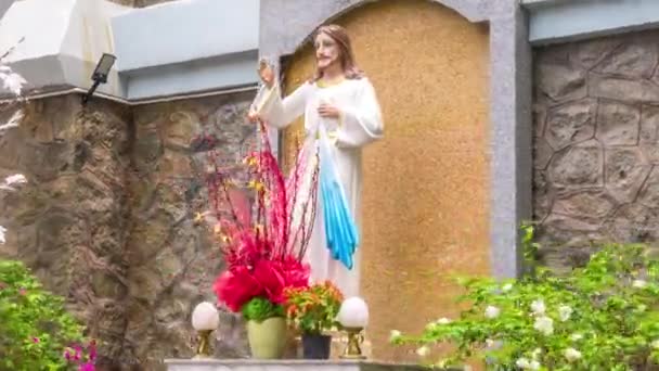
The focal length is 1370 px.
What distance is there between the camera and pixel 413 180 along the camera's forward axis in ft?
22.3

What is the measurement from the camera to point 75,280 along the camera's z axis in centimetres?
800

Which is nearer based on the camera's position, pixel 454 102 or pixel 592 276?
pixel 592 276

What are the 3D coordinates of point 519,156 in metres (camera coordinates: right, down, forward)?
(0.90, -0.14, 6.50)

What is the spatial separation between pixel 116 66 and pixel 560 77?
304 centimetres

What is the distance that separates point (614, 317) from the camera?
538 centimetres

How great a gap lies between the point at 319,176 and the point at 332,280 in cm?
49

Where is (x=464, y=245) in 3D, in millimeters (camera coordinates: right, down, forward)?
(649, 289, 6605)

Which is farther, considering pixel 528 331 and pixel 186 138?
pixel 186 138

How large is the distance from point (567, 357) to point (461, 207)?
1.61 metres

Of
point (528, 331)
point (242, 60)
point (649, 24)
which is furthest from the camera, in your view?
point (242, 60)

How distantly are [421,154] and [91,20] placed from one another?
2.60 metres

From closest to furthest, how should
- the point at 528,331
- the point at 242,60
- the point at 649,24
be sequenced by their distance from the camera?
the point at 528,331
the point at 649,24
the point at 242,60

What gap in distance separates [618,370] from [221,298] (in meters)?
1.90

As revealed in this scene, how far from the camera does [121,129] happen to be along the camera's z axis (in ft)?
27.7

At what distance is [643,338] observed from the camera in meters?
5.04

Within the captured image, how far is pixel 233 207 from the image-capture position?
668cm

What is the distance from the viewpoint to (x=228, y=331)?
25.6 feet

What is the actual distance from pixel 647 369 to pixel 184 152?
3.66 meters

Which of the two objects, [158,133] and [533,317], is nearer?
[533,317]

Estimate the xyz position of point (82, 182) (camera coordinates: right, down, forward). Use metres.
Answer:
(-1.46, -0.02, 8.11)

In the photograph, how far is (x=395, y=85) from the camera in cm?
696

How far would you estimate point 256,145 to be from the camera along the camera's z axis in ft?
25.7
